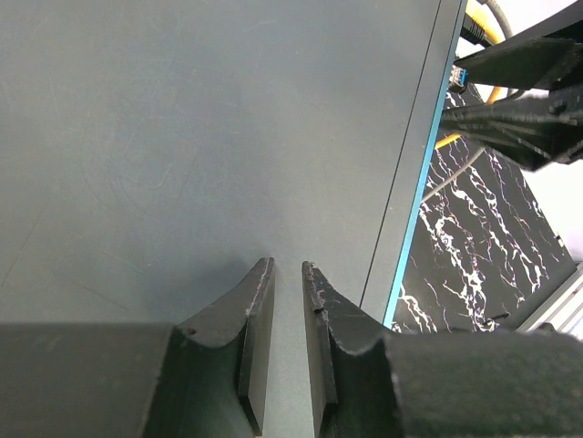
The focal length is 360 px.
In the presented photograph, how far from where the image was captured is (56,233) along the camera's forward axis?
0.471 ft

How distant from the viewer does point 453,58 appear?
235mm

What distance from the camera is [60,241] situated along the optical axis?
5.65 inches

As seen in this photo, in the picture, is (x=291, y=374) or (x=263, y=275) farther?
(x=291, y=374)

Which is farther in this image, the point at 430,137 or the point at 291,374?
the point at 430,137

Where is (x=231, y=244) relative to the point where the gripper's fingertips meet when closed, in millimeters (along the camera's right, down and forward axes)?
(-27, -9, 18)

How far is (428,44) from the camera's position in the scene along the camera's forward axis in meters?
0.229

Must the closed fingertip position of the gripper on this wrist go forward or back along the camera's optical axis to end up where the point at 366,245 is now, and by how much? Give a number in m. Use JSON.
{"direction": "forward", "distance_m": 0.041}

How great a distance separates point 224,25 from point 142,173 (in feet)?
0.294

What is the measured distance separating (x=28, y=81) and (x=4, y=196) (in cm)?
5.0

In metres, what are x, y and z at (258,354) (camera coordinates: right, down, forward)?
(-0.007, 0.028, 0.075)

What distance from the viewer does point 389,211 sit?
0.199 m

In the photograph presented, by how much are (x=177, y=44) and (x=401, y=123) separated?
130 millimetres

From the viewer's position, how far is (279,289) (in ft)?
0.562

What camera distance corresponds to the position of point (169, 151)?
0.163 metres

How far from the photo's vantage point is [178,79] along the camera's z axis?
170 mm

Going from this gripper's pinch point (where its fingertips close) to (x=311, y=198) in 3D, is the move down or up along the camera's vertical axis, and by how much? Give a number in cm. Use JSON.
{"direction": "up", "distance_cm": 3.2}

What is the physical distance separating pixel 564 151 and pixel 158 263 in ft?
0.820

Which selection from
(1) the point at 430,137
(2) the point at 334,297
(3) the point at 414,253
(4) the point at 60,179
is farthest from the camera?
(3) the point at 414,253

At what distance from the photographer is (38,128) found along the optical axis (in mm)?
147

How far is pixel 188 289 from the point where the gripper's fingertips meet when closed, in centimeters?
4.7

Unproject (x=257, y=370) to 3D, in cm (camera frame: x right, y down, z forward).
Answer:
(-0.8, 3.2, 7.7)

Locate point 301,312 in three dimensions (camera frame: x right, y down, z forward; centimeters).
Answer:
(0.4, 4.4, 17.3)

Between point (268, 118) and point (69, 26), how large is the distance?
0.097 metres

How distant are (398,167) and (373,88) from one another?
0.049 meters

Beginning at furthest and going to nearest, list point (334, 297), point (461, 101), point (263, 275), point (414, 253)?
point (461, 101)
point (414, 253)
point (263, 275)
point (334, 297)
